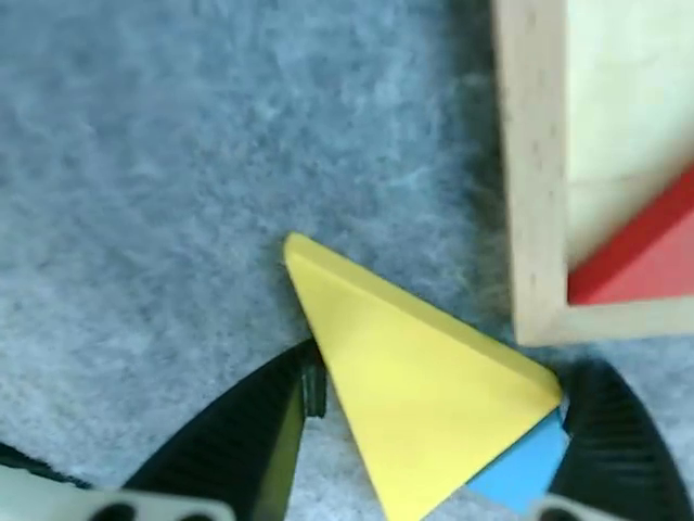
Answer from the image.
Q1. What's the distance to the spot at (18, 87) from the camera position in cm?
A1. Somewhere near 9.1 centimeters.

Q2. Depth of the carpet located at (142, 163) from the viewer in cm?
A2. The camera is 9.5 centimeters from the carpet located at (142, 163).

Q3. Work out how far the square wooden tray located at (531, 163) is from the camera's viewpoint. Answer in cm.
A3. Its depth is about 7.2 centimeters.

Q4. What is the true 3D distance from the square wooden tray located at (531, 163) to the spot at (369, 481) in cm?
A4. Just about 10.5 centimeters.

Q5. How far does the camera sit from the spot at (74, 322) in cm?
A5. Around 12.3 centimeters.

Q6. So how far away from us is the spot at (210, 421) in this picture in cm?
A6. It's roughly 9.1 centimeters from the lens.

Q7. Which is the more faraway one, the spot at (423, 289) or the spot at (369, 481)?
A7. That's the spot at (369, 481).

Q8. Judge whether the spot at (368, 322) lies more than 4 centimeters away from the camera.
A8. Yep.

